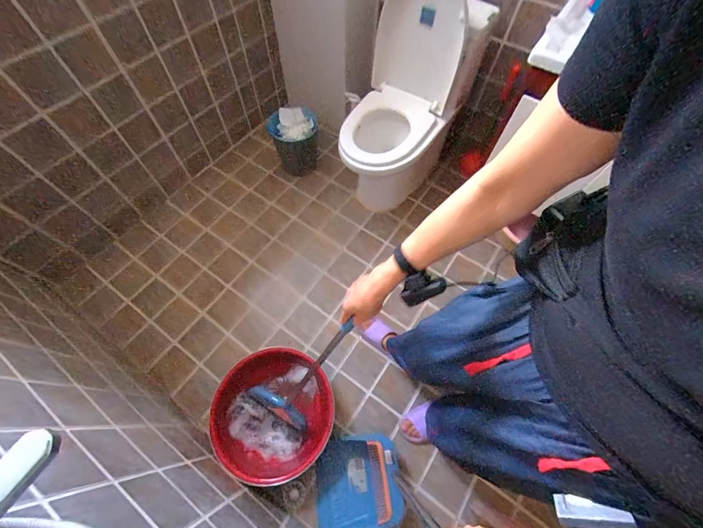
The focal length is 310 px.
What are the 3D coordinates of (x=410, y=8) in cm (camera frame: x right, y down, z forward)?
(19.3, -83.4, 100.5)

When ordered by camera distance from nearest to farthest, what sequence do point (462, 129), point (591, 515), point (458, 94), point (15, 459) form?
point (15, 459) < point (591, 515) < point (458, 94) < point (462, 129)

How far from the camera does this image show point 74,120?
102.5 centimetres

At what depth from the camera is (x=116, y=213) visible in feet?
4.320

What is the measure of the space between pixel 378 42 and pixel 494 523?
1.584m

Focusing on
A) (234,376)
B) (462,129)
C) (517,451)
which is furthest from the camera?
(462,129)

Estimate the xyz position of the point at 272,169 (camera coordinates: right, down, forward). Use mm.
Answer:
(-404, -481, 1561)

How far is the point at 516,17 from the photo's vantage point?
3.483 feet

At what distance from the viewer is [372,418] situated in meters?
1.081

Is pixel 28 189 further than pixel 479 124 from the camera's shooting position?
No

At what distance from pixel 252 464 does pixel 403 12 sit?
153.6cm

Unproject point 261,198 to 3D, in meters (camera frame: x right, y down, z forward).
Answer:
(-0.445, -0.325, 1.521)

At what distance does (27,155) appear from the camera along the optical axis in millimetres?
1018

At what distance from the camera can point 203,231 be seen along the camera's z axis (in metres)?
1.371

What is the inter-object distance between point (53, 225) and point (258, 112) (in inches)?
40.39

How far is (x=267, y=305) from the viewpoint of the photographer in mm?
1304

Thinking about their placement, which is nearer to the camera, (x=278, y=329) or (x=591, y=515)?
(x=591, y=515)

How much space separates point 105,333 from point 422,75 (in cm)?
149.2

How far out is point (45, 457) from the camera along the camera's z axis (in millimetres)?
266

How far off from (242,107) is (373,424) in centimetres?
155.5

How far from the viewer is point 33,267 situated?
45.74 inches

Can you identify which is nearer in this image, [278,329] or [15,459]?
[15,459]

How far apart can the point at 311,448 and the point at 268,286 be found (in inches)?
25.62
